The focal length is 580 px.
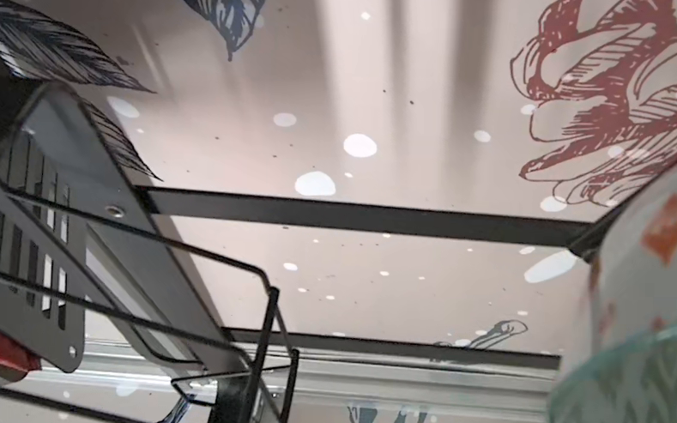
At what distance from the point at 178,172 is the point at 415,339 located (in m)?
0.320

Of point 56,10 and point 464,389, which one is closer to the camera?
point 56,10

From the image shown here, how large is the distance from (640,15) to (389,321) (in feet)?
1.397

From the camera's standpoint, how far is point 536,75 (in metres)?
0.299

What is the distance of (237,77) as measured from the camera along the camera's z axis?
0.355m

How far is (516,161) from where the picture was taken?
36.4 cm

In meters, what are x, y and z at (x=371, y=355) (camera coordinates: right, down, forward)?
(0.046, 0.158, 0.711)

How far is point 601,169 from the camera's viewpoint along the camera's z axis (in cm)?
35.0

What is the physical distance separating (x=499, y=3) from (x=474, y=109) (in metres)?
0.077

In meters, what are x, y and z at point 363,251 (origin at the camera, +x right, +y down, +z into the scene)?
(0.025, 0.031, 0.505)

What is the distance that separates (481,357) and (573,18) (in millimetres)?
457

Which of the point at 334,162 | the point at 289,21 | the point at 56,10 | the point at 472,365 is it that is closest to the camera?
the point at 289,21

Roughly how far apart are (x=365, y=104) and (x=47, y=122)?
0.730 ft

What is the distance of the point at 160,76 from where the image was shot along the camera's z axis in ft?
1.212

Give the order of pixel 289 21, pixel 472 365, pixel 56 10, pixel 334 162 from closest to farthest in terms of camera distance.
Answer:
pixel 289 21 → pixel 56 10 → pixel 334 162 → pixel 472 365

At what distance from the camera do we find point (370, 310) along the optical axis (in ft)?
1.971

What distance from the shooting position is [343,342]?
67.4cm

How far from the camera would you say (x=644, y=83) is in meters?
0.283

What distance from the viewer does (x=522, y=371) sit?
0.673m

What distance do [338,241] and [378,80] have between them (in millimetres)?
193

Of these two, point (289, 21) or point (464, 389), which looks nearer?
point (289, 21)

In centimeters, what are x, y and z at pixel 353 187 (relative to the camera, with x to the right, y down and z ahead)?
(1.4, -1.8, 42.9)
